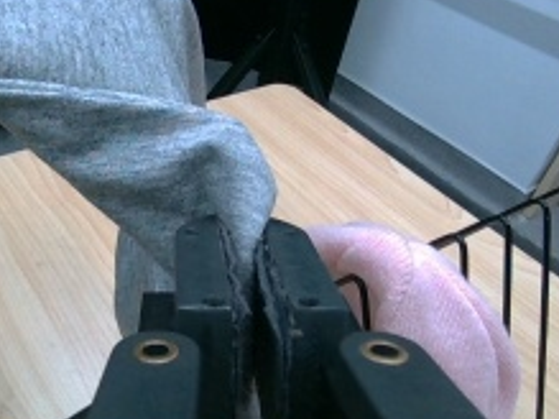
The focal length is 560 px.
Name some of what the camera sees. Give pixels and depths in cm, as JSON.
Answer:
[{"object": "grey cloth", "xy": [121, 100], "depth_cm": 10.0}]

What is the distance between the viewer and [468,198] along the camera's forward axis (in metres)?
1.656

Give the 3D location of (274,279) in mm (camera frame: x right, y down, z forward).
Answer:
(-1, 11, 90)

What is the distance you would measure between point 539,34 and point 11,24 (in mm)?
1541

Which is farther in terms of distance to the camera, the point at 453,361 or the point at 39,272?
the point at 39,272

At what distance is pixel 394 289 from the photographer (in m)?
0.229

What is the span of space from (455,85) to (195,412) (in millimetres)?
1706

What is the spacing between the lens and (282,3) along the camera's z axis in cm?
158.0

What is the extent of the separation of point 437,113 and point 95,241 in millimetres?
1425

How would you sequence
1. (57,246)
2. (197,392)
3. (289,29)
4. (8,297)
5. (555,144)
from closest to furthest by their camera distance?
(197,392), (8,297), (57,246), (555,144), (289,29)

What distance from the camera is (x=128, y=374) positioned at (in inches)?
2.49

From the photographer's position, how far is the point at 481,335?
0.243 meters

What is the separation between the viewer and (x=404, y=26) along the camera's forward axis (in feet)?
5.611

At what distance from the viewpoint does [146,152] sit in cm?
10.9

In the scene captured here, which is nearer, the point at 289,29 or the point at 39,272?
the point at 39,272

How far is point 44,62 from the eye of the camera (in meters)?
0.097

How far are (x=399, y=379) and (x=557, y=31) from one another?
1.534m

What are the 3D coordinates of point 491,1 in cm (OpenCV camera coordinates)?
(51.6, -51.6, 149.7)
